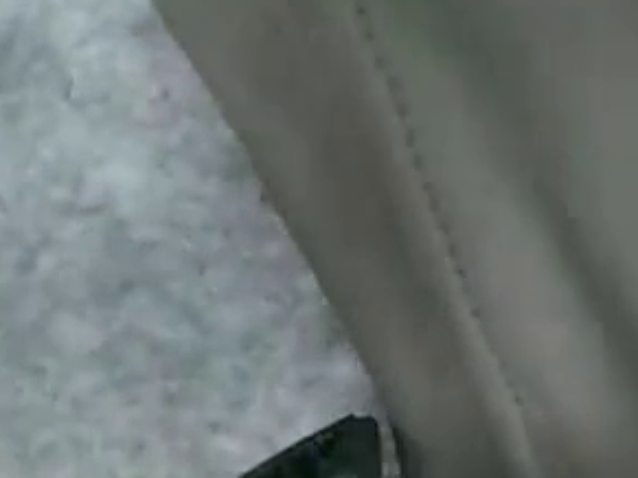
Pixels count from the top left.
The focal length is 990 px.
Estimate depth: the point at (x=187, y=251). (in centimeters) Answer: 11.8 centimeters from the camera.
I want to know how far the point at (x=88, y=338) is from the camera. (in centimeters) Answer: Maybe 12.4 centimeters.
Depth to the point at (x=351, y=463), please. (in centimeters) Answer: Roughly 11.5 centimeters from the viewpoint.
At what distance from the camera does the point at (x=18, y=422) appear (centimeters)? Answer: About 12.9 centimeters from the camera.
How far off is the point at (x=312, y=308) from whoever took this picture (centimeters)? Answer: Roughly 11.9 centimeters.
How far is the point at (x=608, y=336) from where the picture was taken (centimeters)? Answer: Its depth is about 11.4 centimeters.
